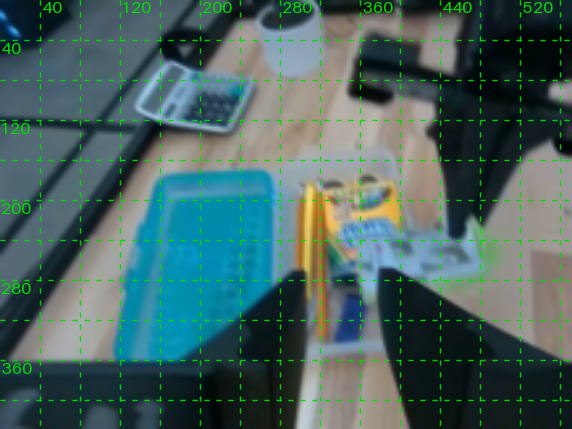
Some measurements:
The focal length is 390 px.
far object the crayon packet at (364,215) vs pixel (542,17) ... the crayon packet at (364,215)
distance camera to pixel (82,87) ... 2740 mm
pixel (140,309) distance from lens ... 407 mm
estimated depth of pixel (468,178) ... 229 mm
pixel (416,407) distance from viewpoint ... 78 mm
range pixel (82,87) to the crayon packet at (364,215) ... 2933 mm
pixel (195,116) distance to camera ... 564 mm
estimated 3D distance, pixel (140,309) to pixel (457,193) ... 329 mm
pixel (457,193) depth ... 239 mm
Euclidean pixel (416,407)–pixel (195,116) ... 542 mm
